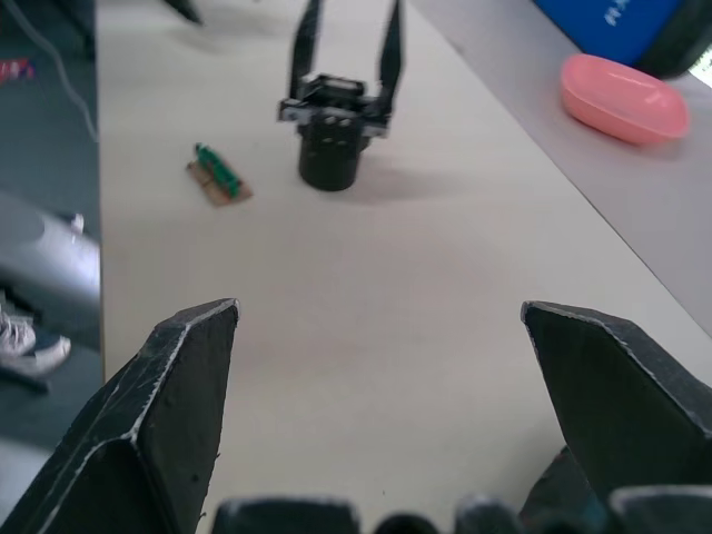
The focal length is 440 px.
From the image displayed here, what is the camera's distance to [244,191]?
30.6 cm

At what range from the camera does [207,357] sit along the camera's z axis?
81 millimetres

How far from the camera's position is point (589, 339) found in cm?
7.8

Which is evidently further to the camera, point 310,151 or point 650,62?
point 650,62

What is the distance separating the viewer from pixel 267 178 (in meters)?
0.319

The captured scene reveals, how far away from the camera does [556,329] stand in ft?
0.292

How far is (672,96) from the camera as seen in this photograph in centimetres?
48.8

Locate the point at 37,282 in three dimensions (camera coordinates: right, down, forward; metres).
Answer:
(-0.281, 0.018, 0.375)

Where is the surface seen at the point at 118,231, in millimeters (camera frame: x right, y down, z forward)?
(-148, -18, 265)

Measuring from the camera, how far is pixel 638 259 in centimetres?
33.4

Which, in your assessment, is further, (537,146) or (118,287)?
(537,146)

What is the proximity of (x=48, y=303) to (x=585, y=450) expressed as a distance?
17.67 inches

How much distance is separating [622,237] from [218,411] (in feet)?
1.178

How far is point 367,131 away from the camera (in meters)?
0.296

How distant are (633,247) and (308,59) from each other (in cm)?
28.3

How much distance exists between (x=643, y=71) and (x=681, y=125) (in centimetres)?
12.9

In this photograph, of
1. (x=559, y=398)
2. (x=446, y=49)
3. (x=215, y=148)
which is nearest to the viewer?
(x=559, y=398)

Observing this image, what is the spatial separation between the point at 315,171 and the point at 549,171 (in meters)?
0.216

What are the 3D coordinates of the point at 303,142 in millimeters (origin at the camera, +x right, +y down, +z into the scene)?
(-39, -84, 308)

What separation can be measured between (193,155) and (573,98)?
0.388 metres

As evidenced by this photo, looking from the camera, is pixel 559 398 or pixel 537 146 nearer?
pixel 559 398

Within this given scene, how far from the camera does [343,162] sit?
310 mm

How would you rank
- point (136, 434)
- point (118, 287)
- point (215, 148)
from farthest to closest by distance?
point (215, 148) → point (118, 287) → point (136, 434)
